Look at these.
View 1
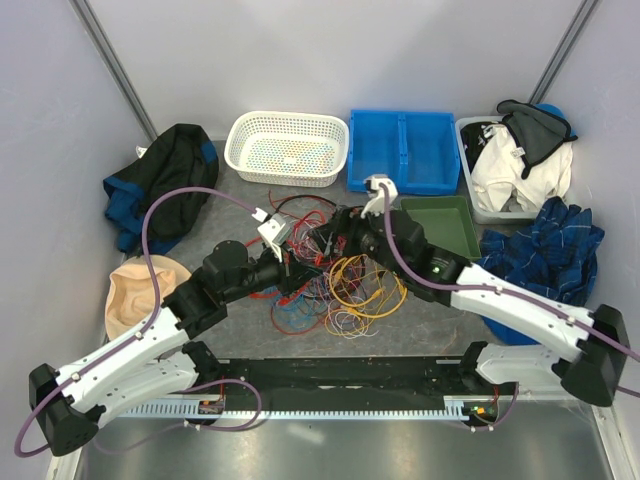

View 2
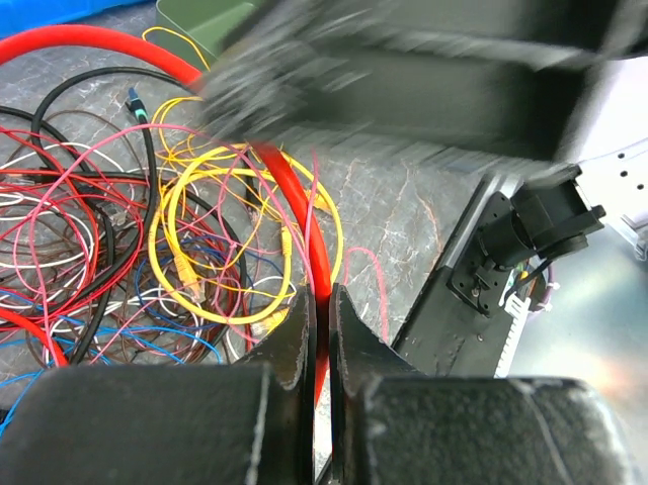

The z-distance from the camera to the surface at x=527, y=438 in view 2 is 3.0 centimetres.
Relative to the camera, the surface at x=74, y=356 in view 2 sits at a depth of 28.2 centimetres.
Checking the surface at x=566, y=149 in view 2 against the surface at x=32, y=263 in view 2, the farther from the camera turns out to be the surface at x=32, y=263 in view 2.
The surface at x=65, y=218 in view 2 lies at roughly 31.7 centimetres from the camera.
